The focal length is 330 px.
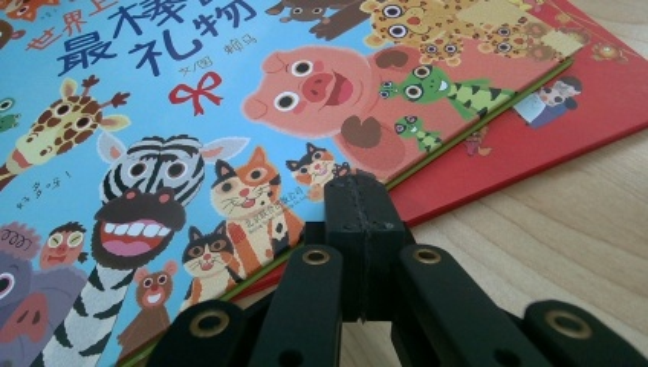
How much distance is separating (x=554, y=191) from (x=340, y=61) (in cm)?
9.6

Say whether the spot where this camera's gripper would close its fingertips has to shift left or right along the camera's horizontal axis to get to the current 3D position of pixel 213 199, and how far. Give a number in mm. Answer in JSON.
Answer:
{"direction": "left", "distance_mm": 42}

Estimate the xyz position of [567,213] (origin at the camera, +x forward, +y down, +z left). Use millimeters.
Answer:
(118, 11, -88)

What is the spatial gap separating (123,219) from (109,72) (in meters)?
0.10

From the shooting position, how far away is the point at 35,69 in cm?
17.0

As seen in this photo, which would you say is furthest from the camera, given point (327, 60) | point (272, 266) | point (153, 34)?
point (153, 34)

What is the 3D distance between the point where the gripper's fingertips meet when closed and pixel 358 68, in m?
0.06

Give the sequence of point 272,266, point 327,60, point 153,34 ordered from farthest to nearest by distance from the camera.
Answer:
point 153,34 > point 327,60 > point 272,266

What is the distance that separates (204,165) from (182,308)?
46mm

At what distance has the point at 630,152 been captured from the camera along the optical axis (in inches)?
4.95

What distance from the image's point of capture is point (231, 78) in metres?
0.14

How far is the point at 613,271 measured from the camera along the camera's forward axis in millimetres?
108

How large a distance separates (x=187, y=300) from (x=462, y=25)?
146 mm

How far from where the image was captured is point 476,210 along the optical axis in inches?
4.85

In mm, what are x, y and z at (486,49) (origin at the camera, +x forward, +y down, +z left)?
(131, -53, -65)

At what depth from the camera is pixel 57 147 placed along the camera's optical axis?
5.35 inches

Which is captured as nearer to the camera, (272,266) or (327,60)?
(272,266)

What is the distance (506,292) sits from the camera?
0.11m

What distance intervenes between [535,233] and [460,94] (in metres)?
0.06

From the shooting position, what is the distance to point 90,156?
0.13 meters

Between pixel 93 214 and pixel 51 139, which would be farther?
pixel 51 139

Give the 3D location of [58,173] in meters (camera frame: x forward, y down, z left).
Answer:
(0.125, -0.004, 0.100)

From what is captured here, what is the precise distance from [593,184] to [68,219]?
0.605 feet

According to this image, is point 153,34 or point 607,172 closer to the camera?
point 607,172

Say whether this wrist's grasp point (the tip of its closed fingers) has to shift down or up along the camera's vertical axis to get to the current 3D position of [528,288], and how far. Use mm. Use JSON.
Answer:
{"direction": "down", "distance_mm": 28}

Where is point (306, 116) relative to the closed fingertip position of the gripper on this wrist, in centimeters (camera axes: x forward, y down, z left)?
(0.8, -3.0, 1.5)

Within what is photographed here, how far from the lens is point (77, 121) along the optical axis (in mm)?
146
